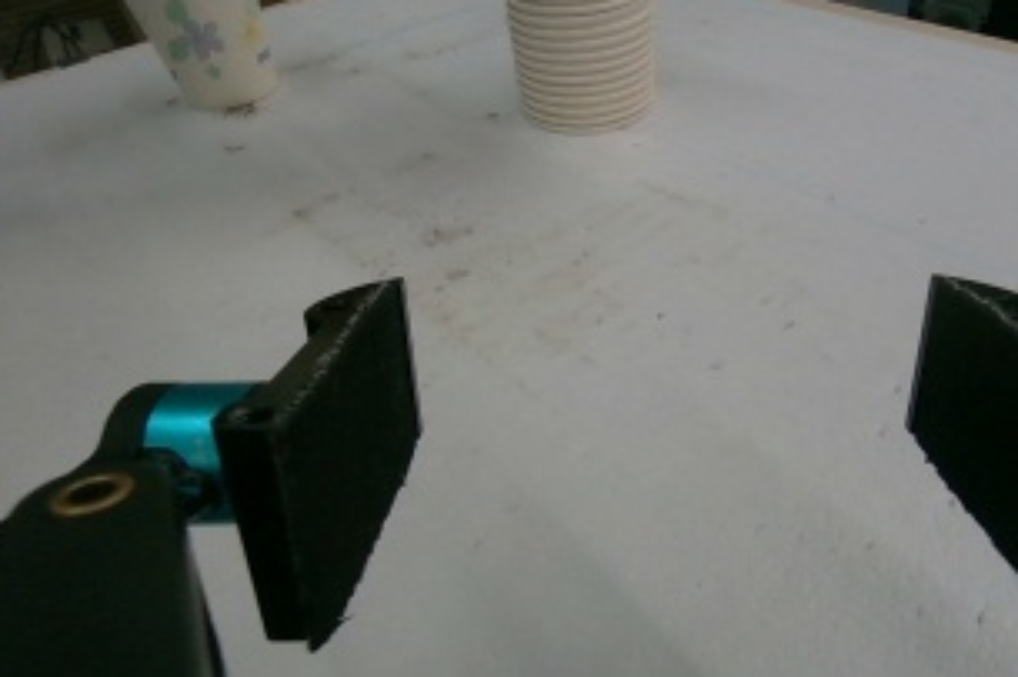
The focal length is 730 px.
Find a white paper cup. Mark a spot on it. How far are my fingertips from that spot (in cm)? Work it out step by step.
Where the fingertips would meet: pixel (664, 405), depth ≈ 11.2 cm
White paper cup: pixel (191, 1), depth ≈ 38.1 cm
Forward = object depth − fingertip depth = 38.1 − 11.2 = 26.9 cm
Right of the fingertips ≈ -22.8 cm
Down from the fingertips ≈ -19.8 cm
Total distance = √(forward² + right² + down²) = √(26.9² + (-22.8)² + (-19.8)²) = 40.4 cm
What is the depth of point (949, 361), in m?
0.101
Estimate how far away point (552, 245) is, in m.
0.294
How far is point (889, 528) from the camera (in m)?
0.187
